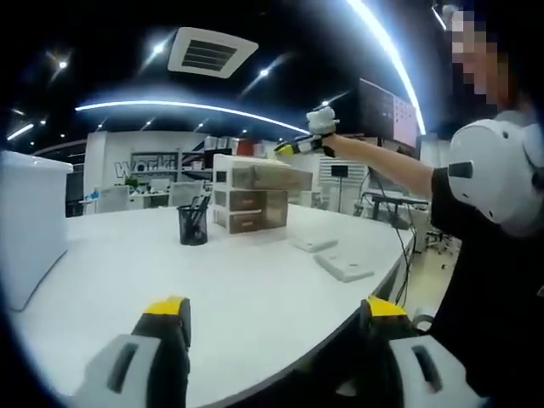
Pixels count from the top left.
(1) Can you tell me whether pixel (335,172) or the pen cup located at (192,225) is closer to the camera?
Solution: pen cup located at (192,225)
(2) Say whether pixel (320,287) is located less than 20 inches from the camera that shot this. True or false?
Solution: true
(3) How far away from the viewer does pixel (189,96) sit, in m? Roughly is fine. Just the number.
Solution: 2.77
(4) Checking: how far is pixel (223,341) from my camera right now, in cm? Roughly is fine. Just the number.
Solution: 16
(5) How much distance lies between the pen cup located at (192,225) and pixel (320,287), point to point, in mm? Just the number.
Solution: 349
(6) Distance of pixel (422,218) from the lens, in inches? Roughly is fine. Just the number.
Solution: 76
